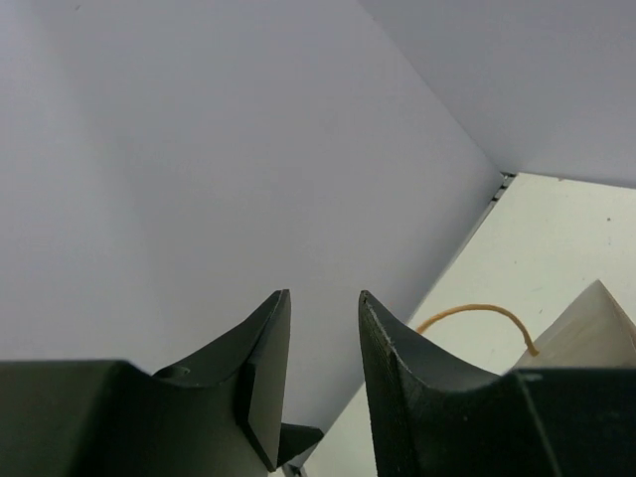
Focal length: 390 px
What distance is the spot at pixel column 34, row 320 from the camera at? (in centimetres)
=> 54.9 centimetres
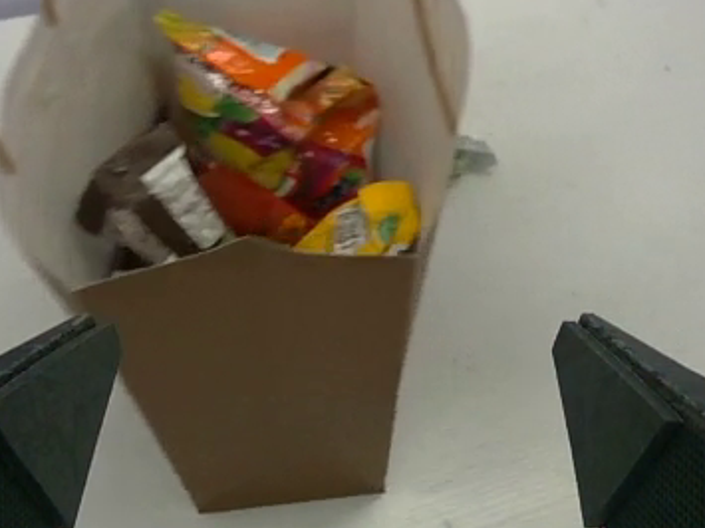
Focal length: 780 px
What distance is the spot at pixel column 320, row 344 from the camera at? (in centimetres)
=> 28.4 centimetres
